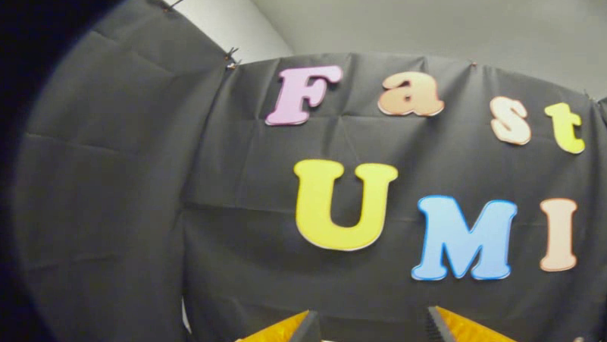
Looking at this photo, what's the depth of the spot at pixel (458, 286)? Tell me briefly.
23.3 in from the camera.

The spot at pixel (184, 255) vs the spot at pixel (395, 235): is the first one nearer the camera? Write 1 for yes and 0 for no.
0

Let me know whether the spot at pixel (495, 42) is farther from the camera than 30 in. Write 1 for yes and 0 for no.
1

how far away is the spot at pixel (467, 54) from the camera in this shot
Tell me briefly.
About 77.3 in.

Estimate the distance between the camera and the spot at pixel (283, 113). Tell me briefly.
The spot at pixel (283, 113) sits about 42.2 in away.

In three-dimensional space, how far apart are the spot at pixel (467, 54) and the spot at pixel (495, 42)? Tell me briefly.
Roughly 15.6 in in a straight line.

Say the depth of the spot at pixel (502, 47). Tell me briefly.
About 62.7 in from the camera.

